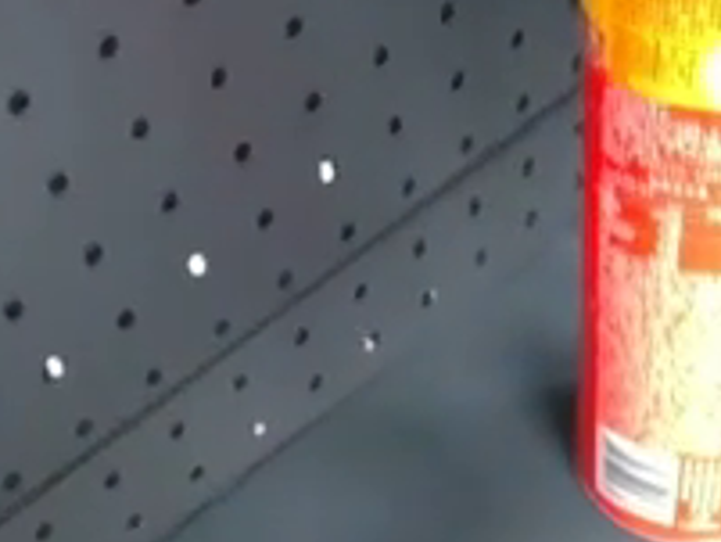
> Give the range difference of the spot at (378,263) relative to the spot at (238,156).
The spot at (378,263) is farther from the camera than the spot at (238,156) by 5.9 cm.
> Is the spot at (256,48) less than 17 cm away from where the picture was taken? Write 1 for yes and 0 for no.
0
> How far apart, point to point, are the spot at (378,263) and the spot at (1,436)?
The spot at (378,263) and the spot at (1,436) sit about 14.0 cm from each other.
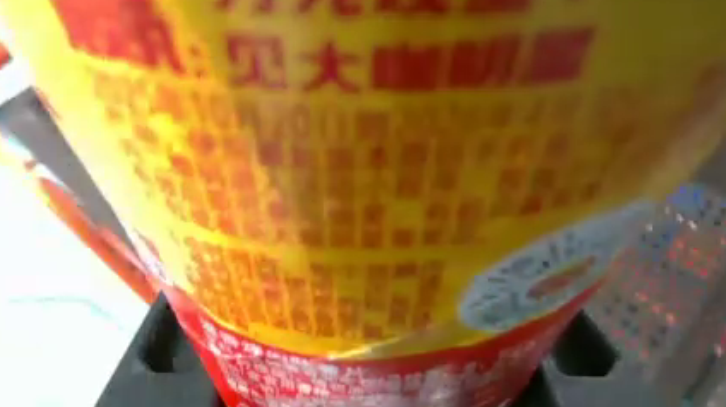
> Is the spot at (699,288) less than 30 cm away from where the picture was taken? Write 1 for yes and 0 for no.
0
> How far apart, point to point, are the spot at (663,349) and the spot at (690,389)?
The spot at (663,349) and the spot at (690,389) sit about 6.0 cm from each other.
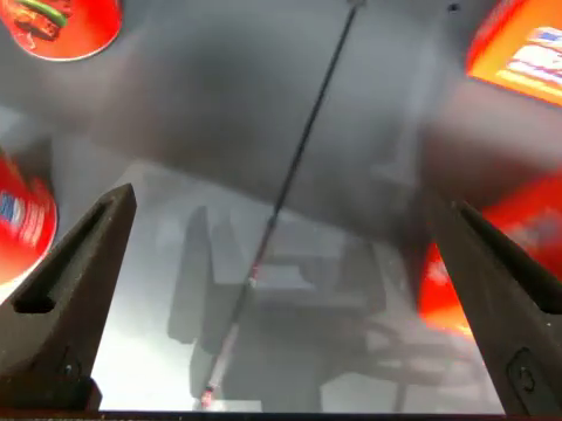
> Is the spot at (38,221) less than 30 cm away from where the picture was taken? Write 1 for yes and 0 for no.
1
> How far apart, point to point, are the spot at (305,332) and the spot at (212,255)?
The spot at (305,332) and the spot at (212,255) sit about 6.1 cm from each other.
